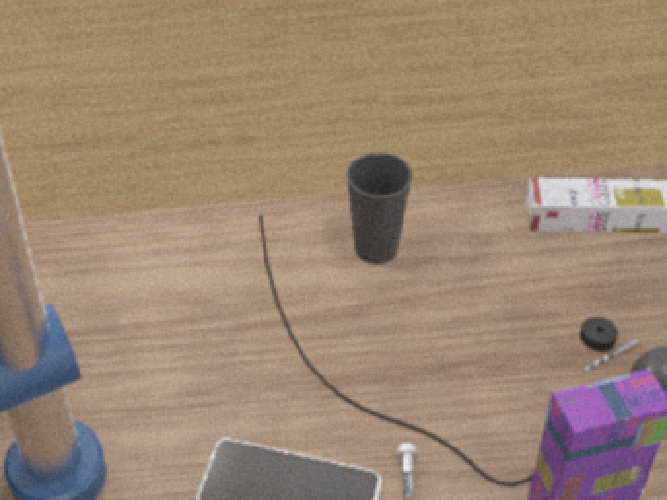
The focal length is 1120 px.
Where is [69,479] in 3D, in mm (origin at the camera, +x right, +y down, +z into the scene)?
(-236, 205, 993)

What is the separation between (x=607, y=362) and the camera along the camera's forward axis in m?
1.135

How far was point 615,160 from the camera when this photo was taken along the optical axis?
260.9 cm

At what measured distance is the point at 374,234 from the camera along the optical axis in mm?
1180

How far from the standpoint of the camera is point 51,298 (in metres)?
1.181

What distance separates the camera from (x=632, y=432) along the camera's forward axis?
2.981 feet

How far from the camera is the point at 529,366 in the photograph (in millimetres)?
1130

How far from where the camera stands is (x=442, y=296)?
1190 mm

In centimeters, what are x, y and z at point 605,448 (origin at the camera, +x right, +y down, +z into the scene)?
(21.3, 15.6, 91.4)

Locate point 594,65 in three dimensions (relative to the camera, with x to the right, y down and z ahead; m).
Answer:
(0.649, -0.463, 2.849)

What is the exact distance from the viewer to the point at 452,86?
2790 mm

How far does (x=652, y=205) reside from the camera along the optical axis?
1.229 m
